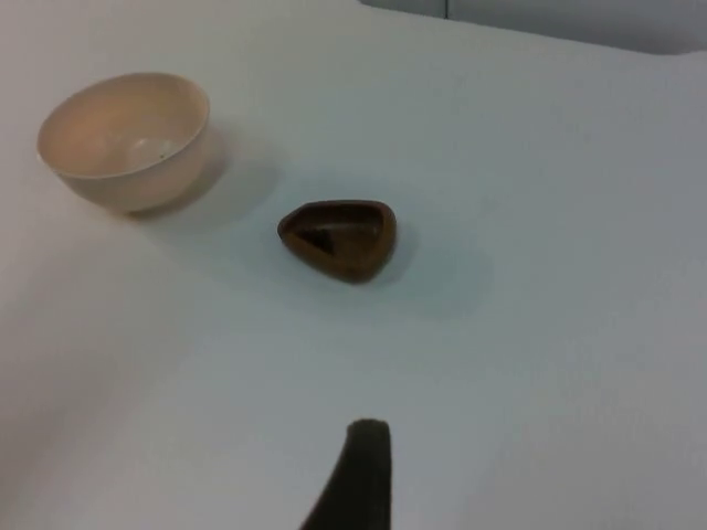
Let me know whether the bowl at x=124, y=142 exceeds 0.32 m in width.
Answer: no
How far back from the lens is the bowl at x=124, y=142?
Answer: About 63.4 cm.
